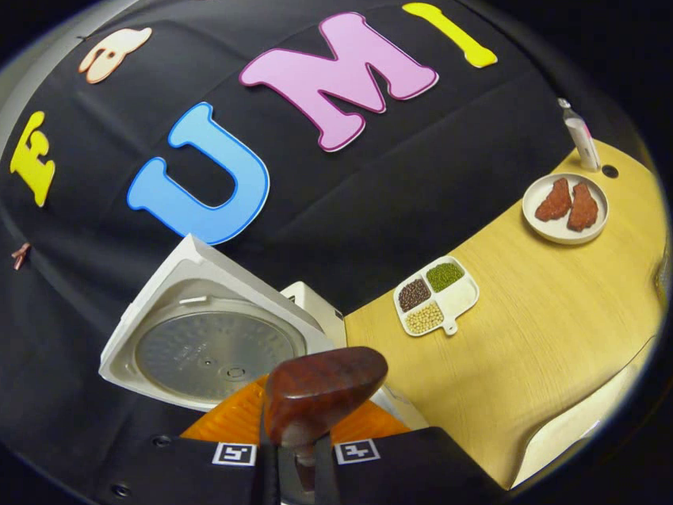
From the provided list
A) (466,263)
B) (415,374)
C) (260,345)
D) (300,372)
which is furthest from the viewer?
(466,263)

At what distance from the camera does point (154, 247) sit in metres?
0.534

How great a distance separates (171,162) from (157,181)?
6.6 centimetres

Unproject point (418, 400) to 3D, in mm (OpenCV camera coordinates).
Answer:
(146, 266, 333)

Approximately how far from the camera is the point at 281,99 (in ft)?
1.377

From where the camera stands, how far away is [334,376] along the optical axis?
0.059m

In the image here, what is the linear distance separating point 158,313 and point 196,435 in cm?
15.4

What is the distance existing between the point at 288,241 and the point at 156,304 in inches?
16.30

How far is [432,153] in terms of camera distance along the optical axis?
506mm

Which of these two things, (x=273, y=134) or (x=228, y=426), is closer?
(x=228, y=426)

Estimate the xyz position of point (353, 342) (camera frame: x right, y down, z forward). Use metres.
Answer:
(0.046, 0.230, 0.543)

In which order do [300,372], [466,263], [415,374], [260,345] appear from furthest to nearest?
[466,263], [415,374], [260,345], [300,372]

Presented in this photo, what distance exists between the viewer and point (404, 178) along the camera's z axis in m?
0.531

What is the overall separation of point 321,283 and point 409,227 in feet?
0.873

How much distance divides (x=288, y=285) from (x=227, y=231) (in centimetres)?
21.4

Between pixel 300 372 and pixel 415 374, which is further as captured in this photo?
pixel 415 374

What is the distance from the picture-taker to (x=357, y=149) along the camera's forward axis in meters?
0.493

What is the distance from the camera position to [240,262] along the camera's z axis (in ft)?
1.905

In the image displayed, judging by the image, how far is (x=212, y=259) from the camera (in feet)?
0.541

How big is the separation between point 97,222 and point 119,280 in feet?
0.725

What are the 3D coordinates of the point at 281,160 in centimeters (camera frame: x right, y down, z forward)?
(-10.7, -21.7, 48.5)

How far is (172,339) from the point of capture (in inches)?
7.56

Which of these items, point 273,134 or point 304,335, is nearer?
point 304,335
